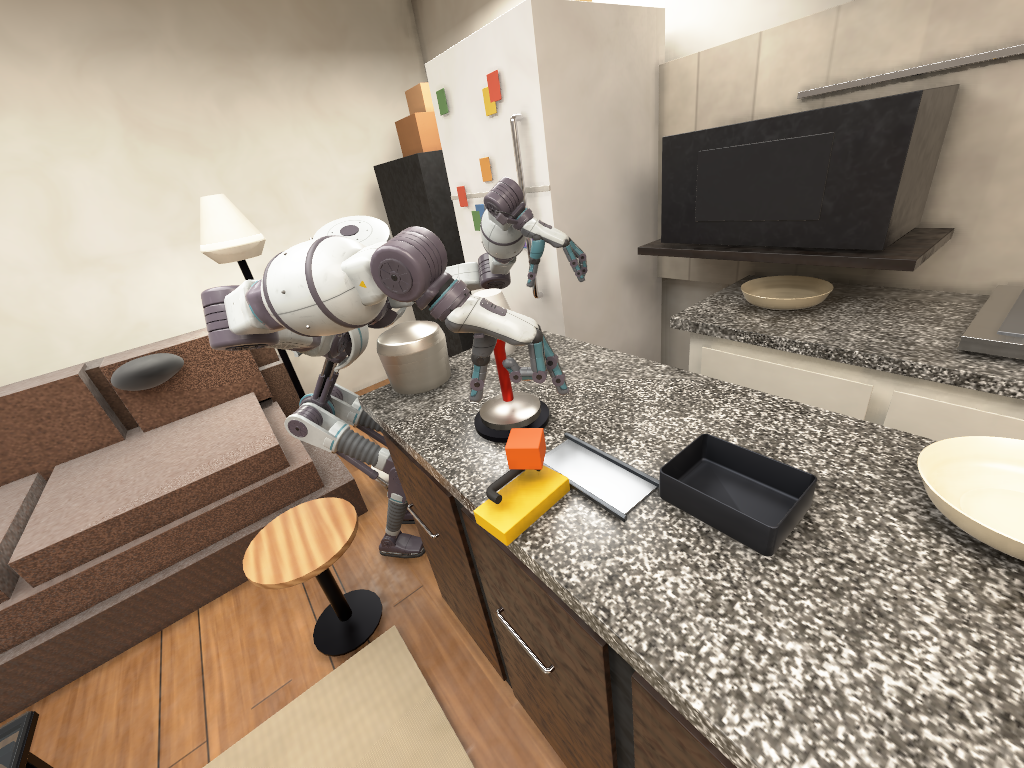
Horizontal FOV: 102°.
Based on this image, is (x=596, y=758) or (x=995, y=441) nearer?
(x=995, y=441)

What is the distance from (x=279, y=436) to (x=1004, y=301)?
9.231ft

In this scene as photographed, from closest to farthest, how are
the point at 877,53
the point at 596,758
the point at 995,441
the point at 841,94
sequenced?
the point at 995,441, the point at 596,758, the point at 877,53, the point at 841,94

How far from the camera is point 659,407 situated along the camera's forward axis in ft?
3.087

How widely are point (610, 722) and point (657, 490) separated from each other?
402mm

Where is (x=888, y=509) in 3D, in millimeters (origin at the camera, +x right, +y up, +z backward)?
(559, -186, -614)

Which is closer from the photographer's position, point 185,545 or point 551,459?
point 551,459

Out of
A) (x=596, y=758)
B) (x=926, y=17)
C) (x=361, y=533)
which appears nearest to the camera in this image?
(x=596, y=758)

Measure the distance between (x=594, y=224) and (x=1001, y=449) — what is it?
4.549 ft

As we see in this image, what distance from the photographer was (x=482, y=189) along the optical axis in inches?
72.37

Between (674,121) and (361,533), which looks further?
(361,533)

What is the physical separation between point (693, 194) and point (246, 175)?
8.786 ft

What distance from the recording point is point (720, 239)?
1.432m

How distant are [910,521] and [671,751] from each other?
46.6 centimetres

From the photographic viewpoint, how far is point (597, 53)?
1483mm

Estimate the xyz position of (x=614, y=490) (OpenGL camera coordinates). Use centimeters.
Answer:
(18.0, -18.7, -72.7)

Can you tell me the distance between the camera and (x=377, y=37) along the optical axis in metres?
2.837

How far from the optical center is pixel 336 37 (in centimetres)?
269.8

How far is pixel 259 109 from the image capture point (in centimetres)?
256.5

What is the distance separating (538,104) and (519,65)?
5.77 inches

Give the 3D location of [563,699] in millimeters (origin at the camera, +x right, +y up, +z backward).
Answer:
(107, -657, -860)

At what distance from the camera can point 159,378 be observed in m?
2.095

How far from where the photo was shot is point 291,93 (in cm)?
263.9
